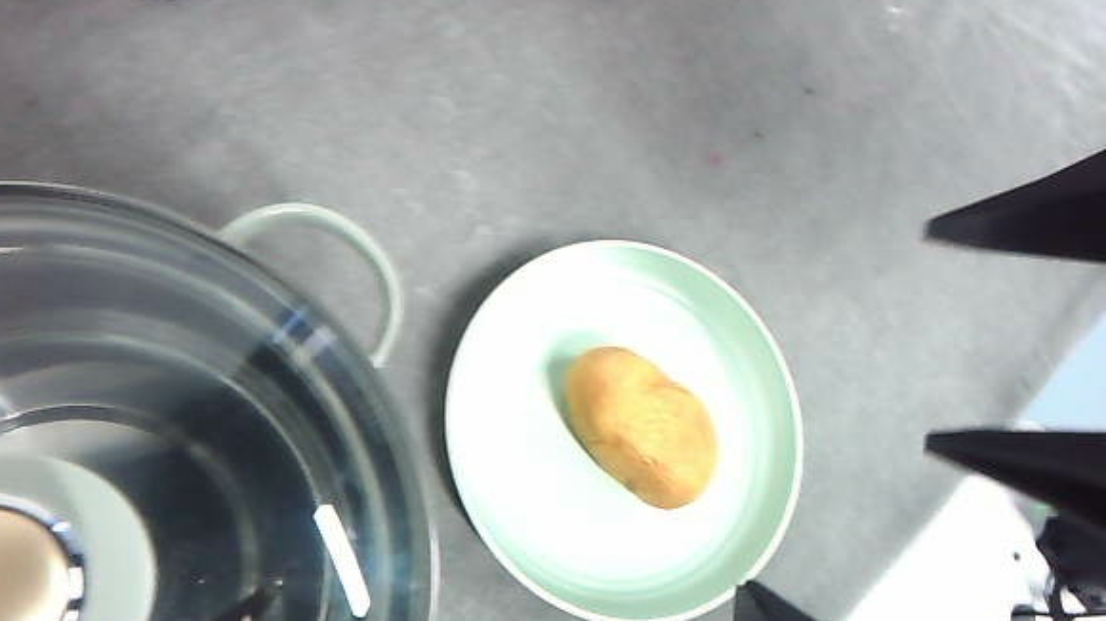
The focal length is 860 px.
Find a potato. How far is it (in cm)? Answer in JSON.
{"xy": [641, 425], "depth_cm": 43.5}
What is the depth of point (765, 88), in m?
0.555
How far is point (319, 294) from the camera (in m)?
0.433
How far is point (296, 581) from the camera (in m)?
0.367
